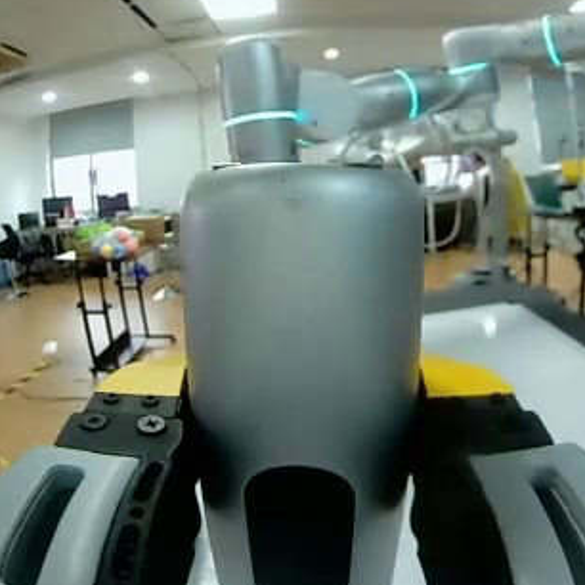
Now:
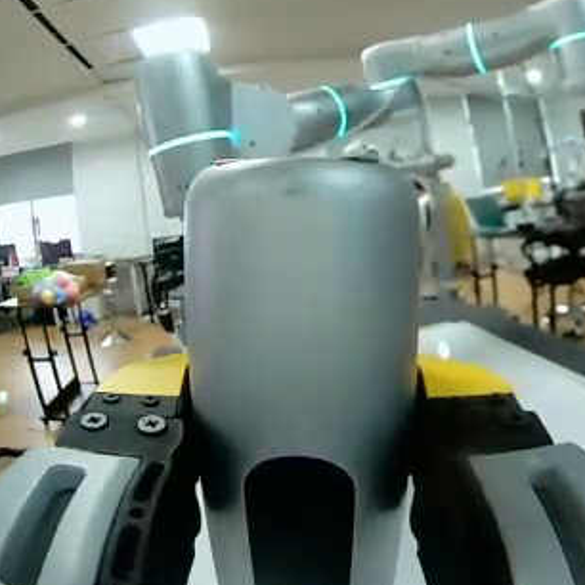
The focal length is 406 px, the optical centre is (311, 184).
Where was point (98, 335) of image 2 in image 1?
[151, 288]
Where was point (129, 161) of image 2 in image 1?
[191, 118]
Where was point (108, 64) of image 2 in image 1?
[172, 23]
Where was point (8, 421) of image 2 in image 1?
[57, 371]
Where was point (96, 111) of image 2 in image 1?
[159, 69]
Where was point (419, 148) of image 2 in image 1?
[484, 122]
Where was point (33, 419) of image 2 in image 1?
[82, 369]
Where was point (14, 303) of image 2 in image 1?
[71, 256]
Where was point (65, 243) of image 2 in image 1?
[123, 197]
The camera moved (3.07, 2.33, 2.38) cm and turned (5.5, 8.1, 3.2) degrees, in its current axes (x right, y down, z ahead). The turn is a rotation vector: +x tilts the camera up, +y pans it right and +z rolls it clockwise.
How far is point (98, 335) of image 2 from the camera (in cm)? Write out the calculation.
In image 1: (151, 288)
Lens distortion: too large to triangulate
Estimated depth ≈ 370.8 cm
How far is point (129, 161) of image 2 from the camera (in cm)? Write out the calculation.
In image 1: (191, 118)
Lens distortion: too large to triangulate
Estimated depth ≈ 467.3 cm
